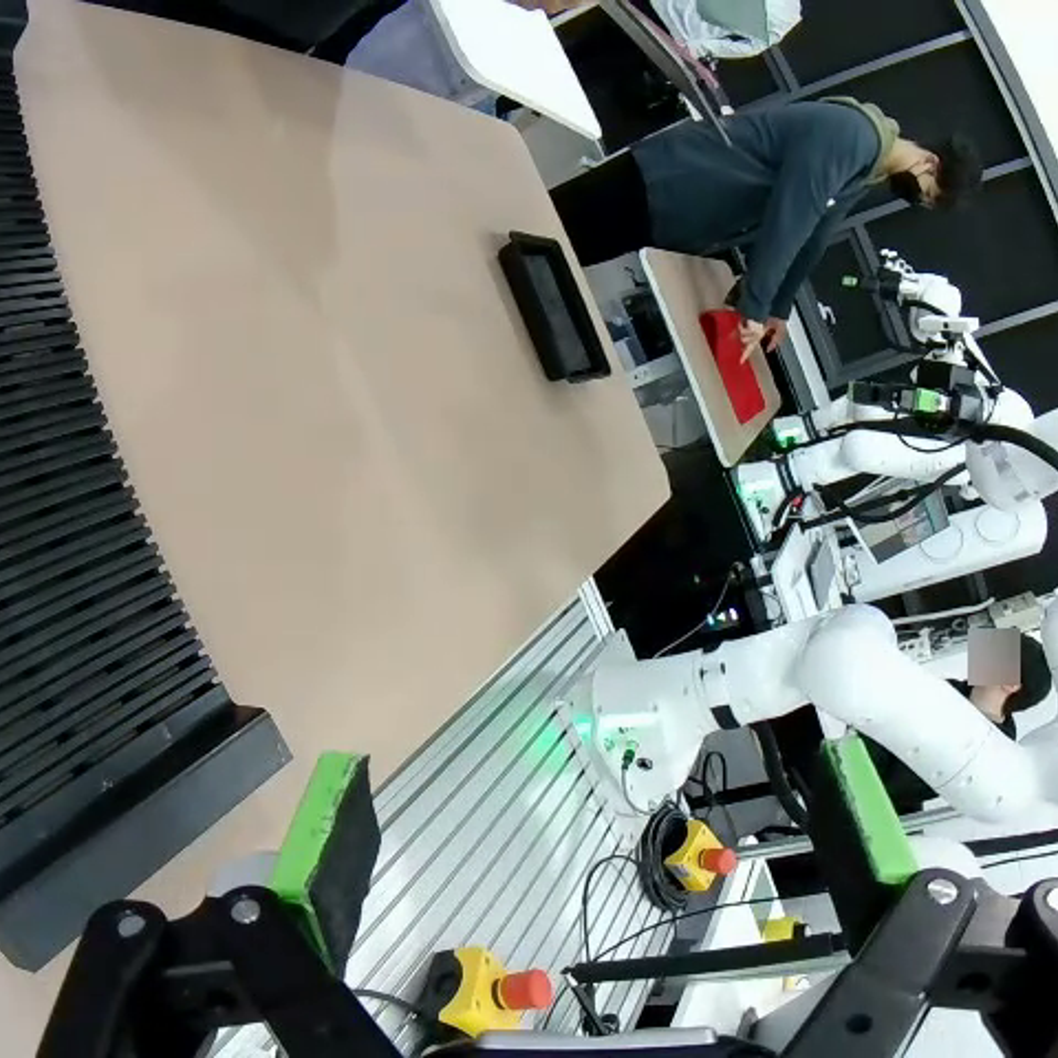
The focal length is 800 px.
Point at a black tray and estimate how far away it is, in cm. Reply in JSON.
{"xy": [538, 274], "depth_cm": 92.9}
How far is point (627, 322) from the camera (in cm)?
235.4
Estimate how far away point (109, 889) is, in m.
0.26
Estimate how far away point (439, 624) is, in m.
0.59
